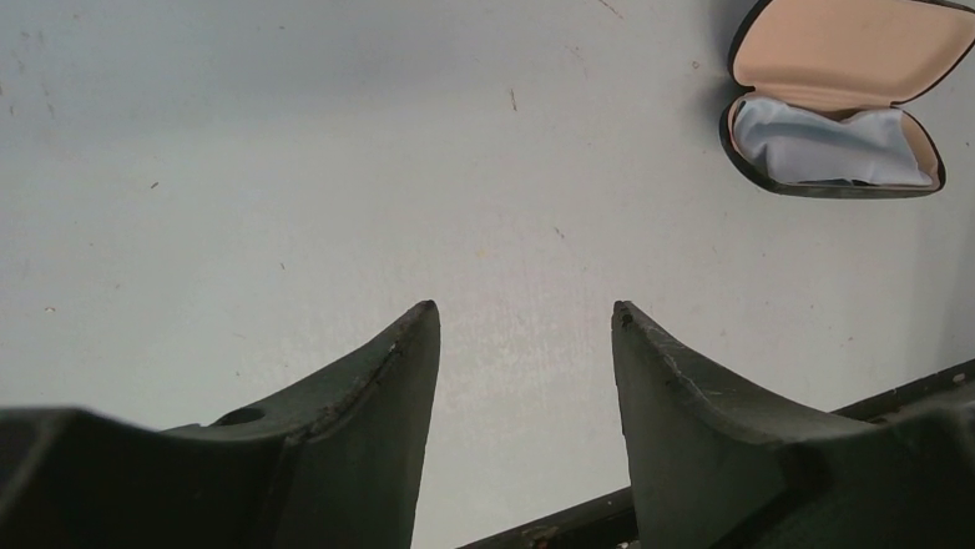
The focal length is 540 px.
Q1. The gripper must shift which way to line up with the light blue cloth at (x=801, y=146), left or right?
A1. Confirmed: right.

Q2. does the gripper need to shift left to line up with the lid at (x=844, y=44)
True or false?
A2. false

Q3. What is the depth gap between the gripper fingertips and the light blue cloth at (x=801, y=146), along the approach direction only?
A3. 145 millimetres ahead.

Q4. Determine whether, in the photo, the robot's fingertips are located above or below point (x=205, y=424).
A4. The robot's fingertips appear above point (x=205, y=424) in the photo.

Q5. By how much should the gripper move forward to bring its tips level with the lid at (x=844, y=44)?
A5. Estimated 197 millimetres.

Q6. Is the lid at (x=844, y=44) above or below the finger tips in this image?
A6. The lid at (x=844, y=44) appears above the finger tips in the image.

